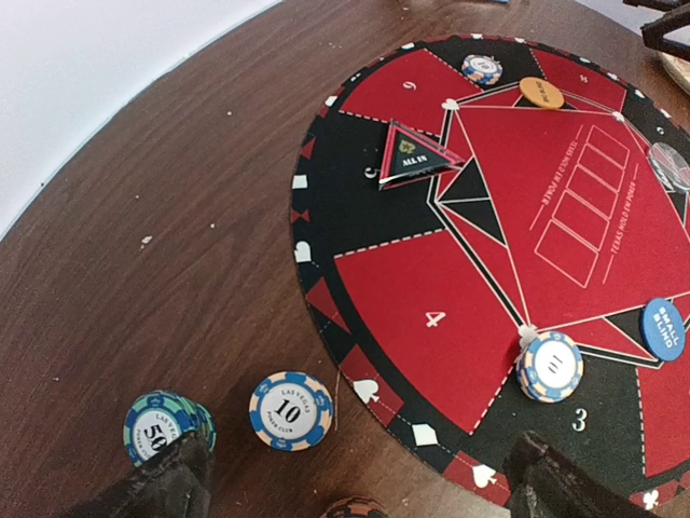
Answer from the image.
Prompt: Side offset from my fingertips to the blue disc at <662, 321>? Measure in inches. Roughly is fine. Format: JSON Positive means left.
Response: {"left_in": -9}

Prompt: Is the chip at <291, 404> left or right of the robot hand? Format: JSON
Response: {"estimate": "left"}

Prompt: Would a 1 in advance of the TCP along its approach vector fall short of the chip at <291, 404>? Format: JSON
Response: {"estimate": true}

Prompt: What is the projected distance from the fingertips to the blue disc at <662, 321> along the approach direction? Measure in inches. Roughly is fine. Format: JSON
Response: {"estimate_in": 4}

